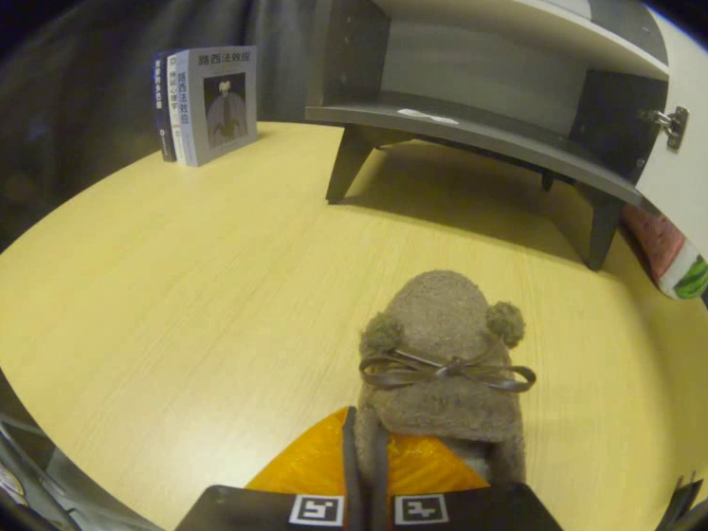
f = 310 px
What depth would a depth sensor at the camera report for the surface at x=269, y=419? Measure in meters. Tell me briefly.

Approximately 0.166 m.

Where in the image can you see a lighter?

The camera can't see the lighter from here.

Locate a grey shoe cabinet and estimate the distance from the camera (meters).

x=475, y=131, 0.252 m

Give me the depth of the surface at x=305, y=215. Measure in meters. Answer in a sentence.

The depth is 0.335 m.

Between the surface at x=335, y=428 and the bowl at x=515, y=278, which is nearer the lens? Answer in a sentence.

There isn't a bowl in this view.

